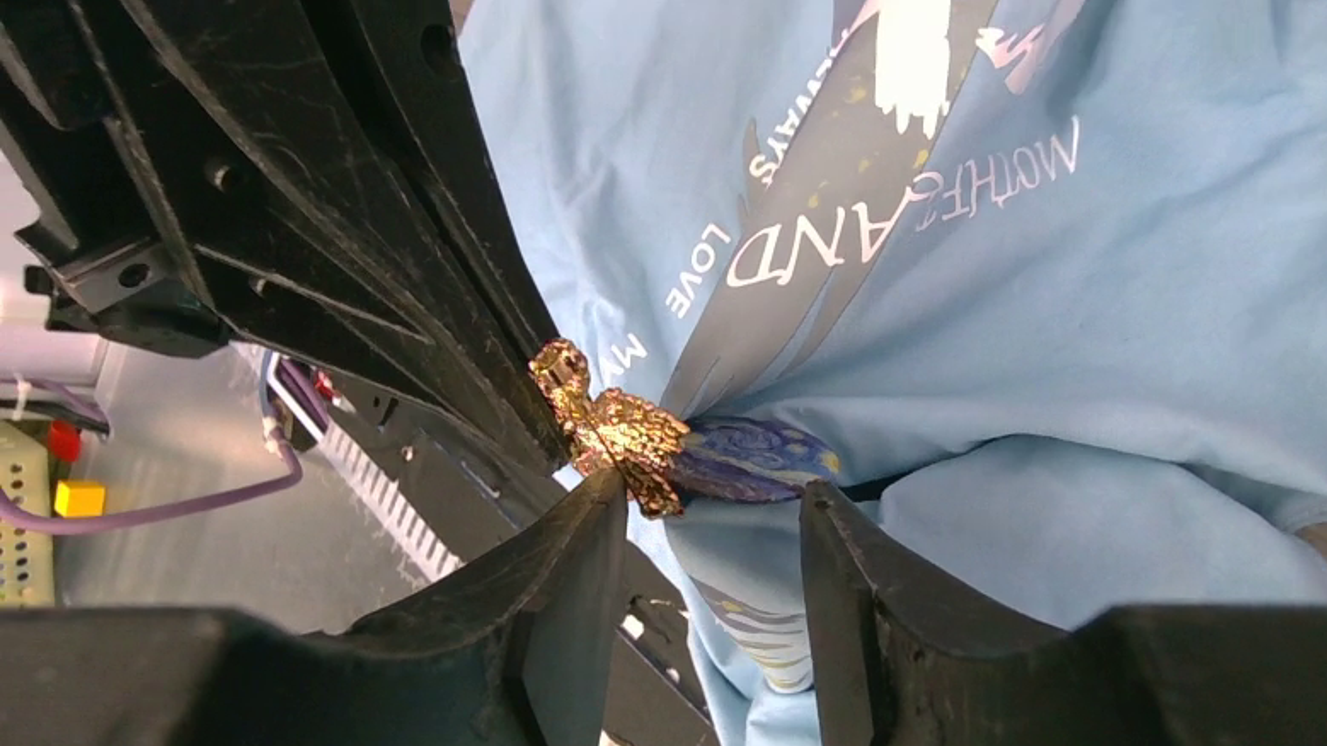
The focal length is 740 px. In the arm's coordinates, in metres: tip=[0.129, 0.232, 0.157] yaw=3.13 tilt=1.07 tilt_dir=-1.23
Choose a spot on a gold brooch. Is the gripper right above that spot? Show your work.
Gold brooch: pixel (624, 433)
Going straight down, the gripper lands at: (719, 492)
Gap right in the image ~ -0.013 m
Gap up in the image ~ 0.012 m
Image right, in the arm's axes = (cos(yaw), sin(yaw)) = (cos(3.13), sin(3.13)) = (-1.000, 0.012)
Image up, in the arm's axes = (-sin(yaw), cos(yaw)) = (-0.012, -1.000)
Move = gap right * image right + gap up * image up = -0.013 * (-1.000, 0.012) + 0.012 * (-0.012, -1.000) = (0.013, -0.012) m
Target = tip + move = (0.129, 0.232) + (0.013, -0.012) = (0.142, 0.220) m
Length of the move = sqrt(0.013**2 + (-0.012)**2) = 0.018 m
Lined up (within 0.02 m)? 0.018 < 0.02, so yes
